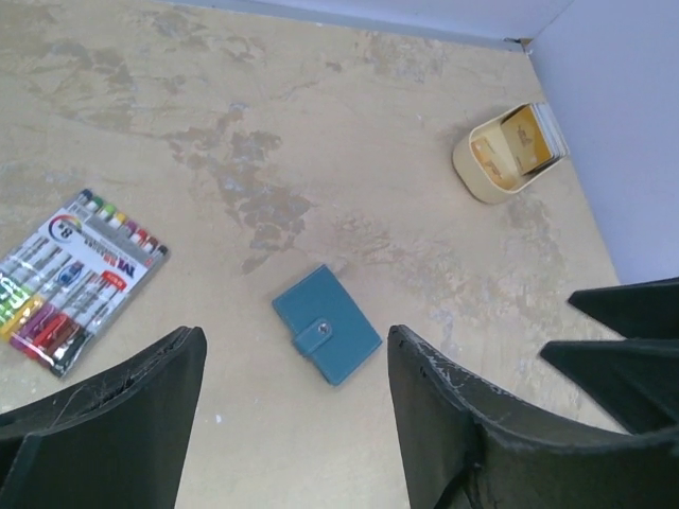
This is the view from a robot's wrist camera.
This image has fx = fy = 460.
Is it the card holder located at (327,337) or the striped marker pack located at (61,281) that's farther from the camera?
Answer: the card holder
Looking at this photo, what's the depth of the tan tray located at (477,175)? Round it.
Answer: 0.61m
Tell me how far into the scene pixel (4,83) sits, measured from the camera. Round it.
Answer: 0.42m
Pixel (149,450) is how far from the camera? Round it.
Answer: 0.10m
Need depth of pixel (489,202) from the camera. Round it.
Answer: 0.63m
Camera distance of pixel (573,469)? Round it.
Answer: 0.05m
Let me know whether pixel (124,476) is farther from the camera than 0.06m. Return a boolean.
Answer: true
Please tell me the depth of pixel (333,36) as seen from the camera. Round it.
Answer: 0.62m
